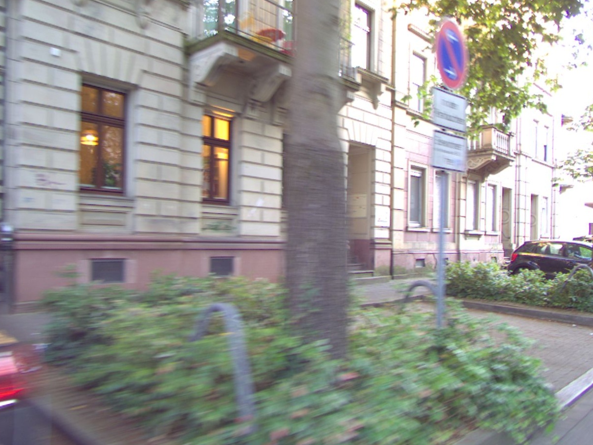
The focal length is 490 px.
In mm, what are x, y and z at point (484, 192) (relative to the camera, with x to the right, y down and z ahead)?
(7178, -1073, 19465)

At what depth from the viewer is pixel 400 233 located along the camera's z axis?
1490 cm

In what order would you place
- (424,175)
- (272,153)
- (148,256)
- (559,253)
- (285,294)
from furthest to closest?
1. (424,175)
2. (559,253)
3. (272,153)
4. (285,294)
5. (148,256)

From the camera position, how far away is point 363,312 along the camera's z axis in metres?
9.13

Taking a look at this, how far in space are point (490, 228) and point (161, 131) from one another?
1558 cm

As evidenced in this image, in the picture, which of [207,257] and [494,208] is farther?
[494,208]

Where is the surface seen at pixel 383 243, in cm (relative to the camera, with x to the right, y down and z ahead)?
(244, 59, 1409)

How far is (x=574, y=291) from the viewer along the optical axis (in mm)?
9935

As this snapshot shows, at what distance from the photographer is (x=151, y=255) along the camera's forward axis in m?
8.50

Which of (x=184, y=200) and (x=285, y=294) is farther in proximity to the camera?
(x=285, y=294)

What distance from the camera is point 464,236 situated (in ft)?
59.6

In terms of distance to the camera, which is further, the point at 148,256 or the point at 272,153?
the point at 272,153

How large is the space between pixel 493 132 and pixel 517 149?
582 cm

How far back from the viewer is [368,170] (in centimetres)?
1414

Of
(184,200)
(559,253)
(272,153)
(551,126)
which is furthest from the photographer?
(551,126)

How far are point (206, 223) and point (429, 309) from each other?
4761 millimetres

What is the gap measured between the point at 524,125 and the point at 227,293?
21.4 metres

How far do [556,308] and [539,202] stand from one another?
1741 cm

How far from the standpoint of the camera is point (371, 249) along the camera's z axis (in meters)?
14.0

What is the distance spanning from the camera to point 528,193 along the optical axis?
23.2m

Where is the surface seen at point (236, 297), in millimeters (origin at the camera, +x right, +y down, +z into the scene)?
(-614, 732, 4883)

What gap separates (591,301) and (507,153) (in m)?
9.62

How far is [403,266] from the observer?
14.9m
